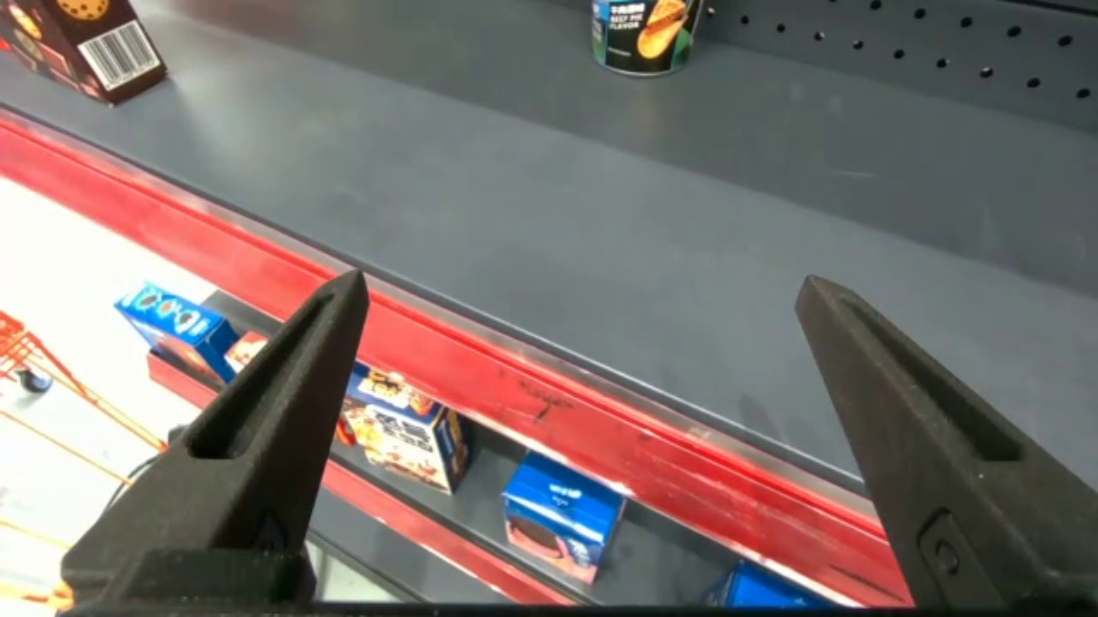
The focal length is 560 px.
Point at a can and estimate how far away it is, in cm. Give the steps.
Position in the image: (642, 28)
Edges: (592, 37), (692, 37)
Apparent size = 692 - 592 = 100 px
Physical size ≈ 7.0 cm
Depth = focal length × physical size / apparent size = 560 × 7.0 / 100 = 39.2 cm
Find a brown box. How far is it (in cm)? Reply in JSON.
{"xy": [78, 40], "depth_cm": 33.2}
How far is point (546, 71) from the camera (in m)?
0.400
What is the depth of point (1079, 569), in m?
0.062
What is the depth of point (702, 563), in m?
0.540
